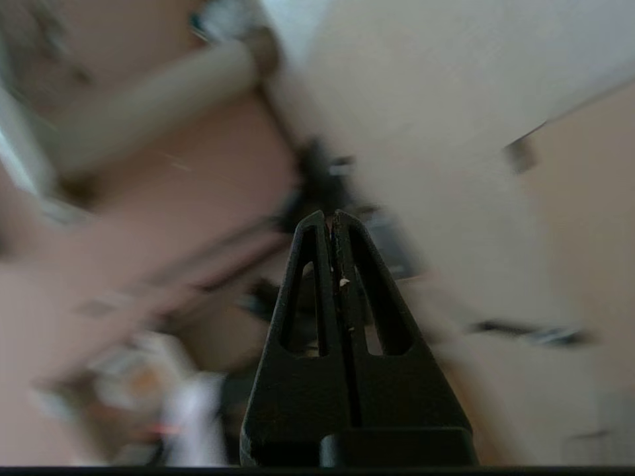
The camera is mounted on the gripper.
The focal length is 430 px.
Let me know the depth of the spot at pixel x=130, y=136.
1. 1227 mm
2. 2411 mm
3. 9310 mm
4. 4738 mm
1
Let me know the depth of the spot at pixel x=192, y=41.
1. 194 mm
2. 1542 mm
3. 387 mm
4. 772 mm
2
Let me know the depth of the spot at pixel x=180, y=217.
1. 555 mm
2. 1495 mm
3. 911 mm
2
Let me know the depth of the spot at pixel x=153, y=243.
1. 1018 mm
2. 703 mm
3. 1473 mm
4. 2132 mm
3
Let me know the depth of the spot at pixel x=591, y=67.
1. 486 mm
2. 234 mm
1
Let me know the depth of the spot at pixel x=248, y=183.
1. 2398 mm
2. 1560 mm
2
